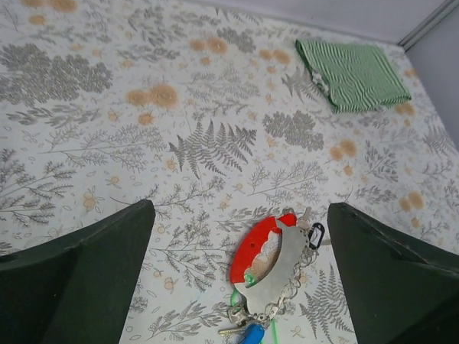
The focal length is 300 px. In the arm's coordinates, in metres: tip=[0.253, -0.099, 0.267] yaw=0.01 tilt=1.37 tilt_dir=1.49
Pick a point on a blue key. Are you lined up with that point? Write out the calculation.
Blue key: at (255, 332)
Going straight down, the gripper lands at: (159, 275)
Offset right in the image ≈ 0.122 m
Offset up in the image ≈ -0.062 m
Image right, in the arm's axes = (cos(yaw), sin(yaw)) = (cos(0.01), sin(0.01)) = (1.000, 0.010)
Image up, in the arm's axes = (-sin(yaw), cos(yaw)) = (-0.010, 1.000)
Move = offset right * image right + offset up * image up = 0.122 * (1.000, 0.010) + (-0.062) * (-0.010, 1.000) = (0.123, -0.061) m
New position = tip + move = (0.253, -0.099) + (0.123, -0.061) = (0.376, -0.160) m
Length of the move = sqrt(0.123^2 + (-0.061)^2) = 0.137 m
Lined up (within 0.02 m)? 0.137 >= 0.02, so no
